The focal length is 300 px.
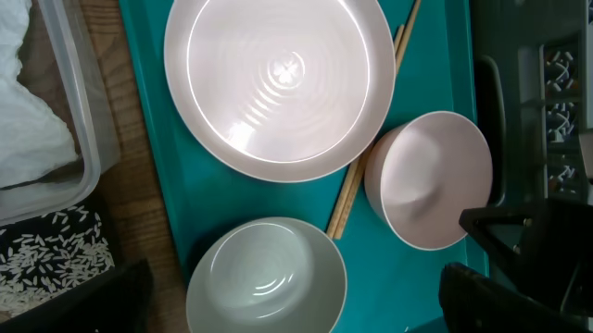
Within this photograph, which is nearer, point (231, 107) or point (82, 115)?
point (82, 115)

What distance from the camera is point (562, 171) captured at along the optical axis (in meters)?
0.26

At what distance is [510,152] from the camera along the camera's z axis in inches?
11.74

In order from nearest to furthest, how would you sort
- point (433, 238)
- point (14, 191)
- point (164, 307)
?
point (14, 191)
point (164, 307)
point (433, 238)

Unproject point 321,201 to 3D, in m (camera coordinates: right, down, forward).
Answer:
(0.021, 0.031, 0.279)

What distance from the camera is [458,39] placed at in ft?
0.99

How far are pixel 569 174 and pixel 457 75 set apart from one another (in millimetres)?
133

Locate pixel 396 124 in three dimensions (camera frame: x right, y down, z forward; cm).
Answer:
(9.6, -4.2, 29.6)

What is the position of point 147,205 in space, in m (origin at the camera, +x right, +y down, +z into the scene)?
(-0.118, 0.030, 0.236)

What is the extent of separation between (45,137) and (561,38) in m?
0.39

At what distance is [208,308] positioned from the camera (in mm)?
240

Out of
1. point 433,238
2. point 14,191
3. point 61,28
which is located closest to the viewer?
point 61,28

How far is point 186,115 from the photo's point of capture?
0.733 feet

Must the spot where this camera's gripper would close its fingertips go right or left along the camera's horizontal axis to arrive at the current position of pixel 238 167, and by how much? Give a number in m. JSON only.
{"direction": "left", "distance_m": 0.045}

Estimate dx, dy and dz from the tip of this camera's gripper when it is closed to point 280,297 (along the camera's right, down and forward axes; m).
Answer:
(-0.015, 0.084, 0.177)

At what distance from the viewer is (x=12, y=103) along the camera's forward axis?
194mm

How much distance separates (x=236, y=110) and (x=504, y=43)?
0.842 ft

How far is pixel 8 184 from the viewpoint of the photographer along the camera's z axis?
0.644ft

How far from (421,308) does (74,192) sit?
1.098 ft

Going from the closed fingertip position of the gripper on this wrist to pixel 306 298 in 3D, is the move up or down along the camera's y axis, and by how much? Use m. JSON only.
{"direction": "down", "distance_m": 0.084}

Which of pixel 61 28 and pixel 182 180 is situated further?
pixel 182 180

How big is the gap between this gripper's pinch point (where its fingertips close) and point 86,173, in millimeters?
112

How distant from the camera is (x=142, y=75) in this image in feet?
0.70

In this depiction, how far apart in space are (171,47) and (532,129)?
317 millimetres

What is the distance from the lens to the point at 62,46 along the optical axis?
132mm

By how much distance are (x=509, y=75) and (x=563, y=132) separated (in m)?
0.07

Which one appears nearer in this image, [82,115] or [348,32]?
[82,115]
